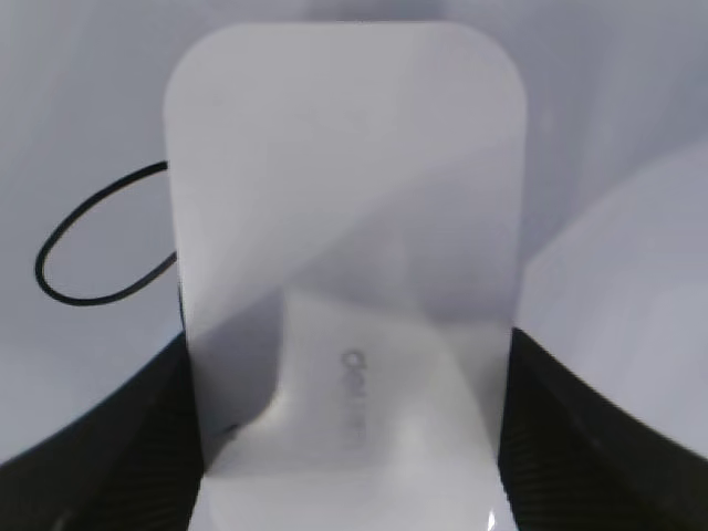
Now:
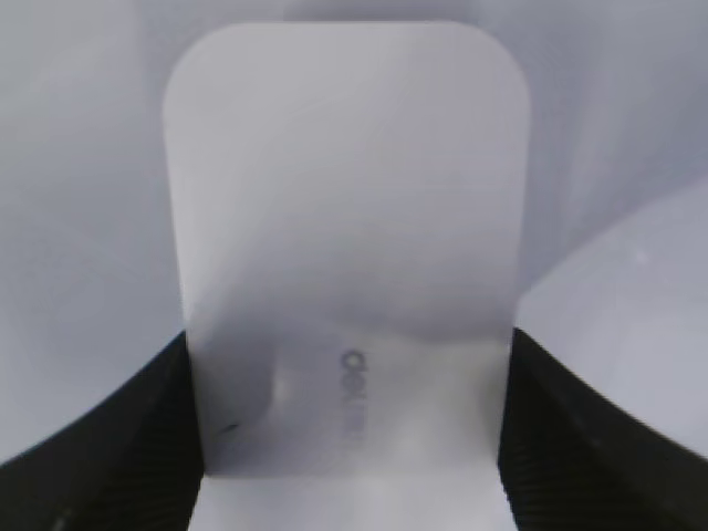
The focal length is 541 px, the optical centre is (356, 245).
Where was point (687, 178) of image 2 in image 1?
[562, 142]
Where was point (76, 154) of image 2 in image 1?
out of view
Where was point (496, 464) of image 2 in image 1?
moved
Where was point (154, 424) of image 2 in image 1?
on the gripper
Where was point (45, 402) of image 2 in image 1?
out of view
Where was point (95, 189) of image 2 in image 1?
out of view
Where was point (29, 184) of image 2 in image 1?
out of view
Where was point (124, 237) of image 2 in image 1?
out of view
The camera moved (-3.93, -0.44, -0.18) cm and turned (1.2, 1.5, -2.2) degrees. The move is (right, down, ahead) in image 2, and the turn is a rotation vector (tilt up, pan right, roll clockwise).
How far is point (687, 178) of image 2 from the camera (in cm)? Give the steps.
Same point in image 1: (562, 142)
Lens distortion: small
With the camera's turn undone = (562, 142) rotated by (-1.2, -1.5, 2.2) degrees = (549, 162)
Shift in x = 549 - 687 = -138 px
Pixels from centre = 549 - 356 = 193 px
Depth = (focal length * move right - pixels from centre * move ahead) / shift = (541 * (-3.93) - 193 * (-0.18)) / (-138) = (-2126.13 - (-34.74)) / (-138) = -2091.39 / (-138) = 15.2 cm
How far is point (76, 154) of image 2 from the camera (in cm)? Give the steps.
Same point in image 1: out of view, so can't triangulate
Depth ~ 14.3 cm
